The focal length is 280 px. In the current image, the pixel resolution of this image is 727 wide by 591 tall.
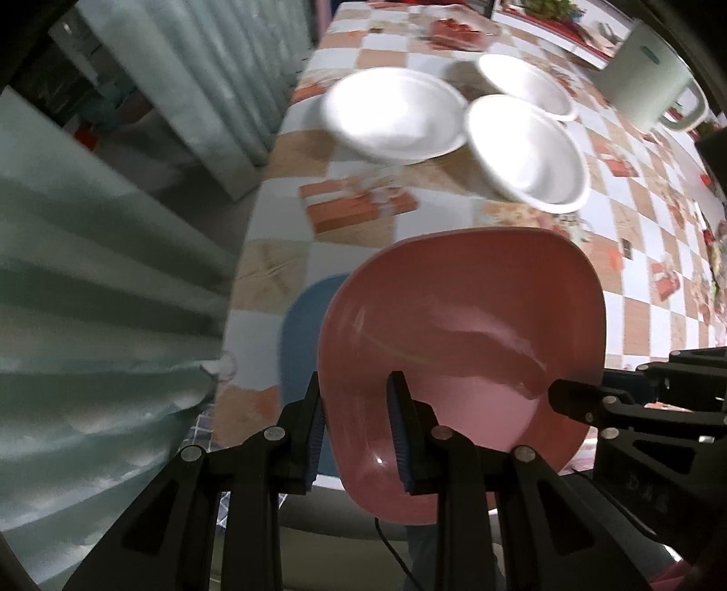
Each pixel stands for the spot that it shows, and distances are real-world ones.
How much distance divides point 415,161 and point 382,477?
0.764ft

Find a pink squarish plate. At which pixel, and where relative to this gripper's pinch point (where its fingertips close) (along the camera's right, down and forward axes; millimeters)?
(459,332), offset (51, -23, 1)

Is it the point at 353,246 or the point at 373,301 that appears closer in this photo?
the point at 373,301

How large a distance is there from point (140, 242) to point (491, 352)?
0.533m

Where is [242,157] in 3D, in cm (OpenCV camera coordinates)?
(-32.6, -43.0, 66.1)

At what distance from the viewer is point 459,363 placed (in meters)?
0.133

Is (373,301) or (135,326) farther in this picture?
(135,326)

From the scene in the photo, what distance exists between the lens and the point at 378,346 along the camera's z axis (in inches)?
5.12

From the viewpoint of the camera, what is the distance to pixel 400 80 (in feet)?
0.756

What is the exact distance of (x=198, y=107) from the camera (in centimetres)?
41.8

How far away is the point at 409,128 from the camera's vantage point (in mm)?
241

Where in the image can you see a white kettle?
(649, 86)

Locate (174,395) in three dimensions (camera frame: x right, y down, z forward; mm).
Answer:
(-410, 195, 509)

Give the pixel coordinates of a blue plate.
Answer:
[302,327]

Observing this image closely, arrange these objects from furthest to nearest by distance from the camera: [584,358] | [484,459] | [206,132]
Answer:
[206,132], [584,358], [484,459]

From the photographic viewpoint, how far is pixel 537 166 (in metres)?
0.225

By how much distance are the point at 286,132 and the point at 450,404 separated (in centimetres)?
29.1

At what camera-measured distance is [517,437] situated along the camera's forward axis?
131 millimetres

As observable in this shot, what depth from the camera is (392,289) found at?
0.409ft

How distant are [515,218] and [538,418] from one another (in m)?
0.182
